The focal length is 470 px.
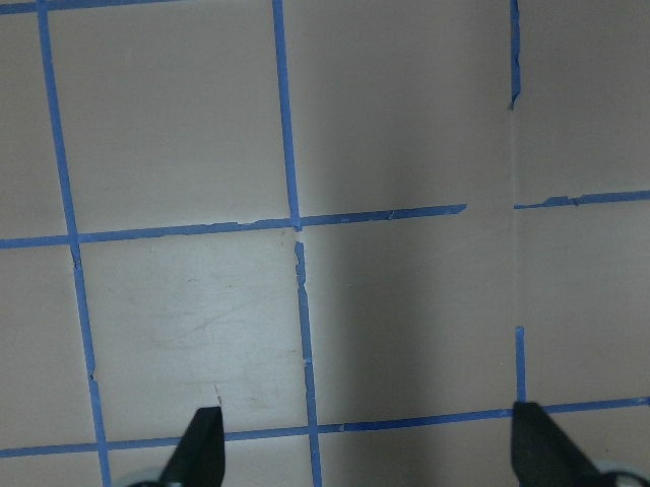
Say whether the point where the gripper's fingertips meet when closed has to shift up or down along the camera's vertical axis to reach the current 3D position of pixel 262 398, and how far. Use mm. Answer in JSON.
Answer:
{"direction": "down", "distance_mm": 116}

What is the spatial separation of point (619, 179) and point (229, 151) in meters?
0.424

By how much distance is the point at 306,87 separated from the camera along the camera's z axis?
0.493 m

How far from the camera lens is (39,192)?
1.640 feet

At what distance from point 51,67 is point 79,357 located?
12.27 inches

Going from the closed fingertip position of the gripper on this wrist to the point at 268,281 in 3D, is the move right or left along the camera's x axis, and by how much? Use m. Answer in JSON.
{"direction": "left", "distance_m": 0.078}

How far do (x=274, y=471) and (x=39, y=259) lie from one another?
0.354m

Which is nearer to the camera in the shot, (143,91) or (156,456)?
(143,91)

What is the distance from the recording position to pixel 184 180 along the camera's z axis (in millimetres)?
502

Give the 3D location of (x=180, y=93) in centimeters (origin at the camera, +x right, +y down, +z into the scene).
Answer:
(-15.4, -15.8, 49.1)

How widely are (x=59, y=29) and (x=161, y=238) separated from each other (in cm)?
23.6

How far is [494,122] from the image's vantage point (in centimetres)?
50.2

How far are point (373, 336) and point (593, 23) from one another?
1.335ft

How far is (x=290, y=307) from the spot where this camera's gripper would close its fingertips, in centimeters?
36.6

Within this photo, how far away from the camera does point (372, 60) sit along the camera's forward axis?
0.491m

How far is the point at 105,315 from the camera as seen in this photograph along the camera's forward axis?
20.39 inches

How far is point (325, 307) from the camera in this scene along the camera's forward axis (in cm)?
52.3

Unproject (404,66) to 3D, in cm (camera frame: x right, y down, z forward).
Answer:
(8.0, -18.8, 49.3)

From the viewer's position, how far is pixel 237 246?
0.512 m

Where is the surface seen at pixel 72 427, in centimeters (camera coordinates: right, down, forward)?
(-28.9, 20.7, 53.3)

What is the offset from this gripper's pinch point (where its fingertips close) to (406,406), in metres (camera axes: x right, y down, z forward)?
(0.078, 0.127, 0.379)

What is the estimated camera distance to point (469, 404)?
541 millimetres

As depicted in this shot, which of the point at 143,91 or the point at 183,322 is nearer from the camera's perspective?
the point at 143,91

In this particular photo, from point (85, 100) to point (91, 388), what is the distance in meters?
0.314

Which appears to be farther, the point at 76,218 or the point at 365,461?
the point at 365,461
